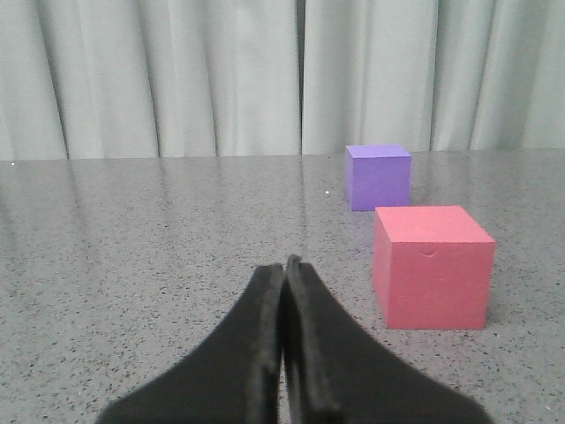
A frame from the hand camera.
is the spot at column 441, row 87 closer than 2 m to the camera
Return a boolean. True
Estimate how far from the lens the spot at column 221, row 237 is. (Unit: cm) 42.0 cm
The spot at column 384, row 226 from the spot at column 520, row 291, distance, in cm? 12.0 cm
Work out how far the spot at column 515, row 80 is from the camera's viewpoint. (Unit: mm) 659 mm
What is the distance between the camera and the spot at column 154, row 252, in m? 0.394 m
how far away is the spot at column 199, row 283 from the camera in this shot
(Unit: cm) 33.8 cm
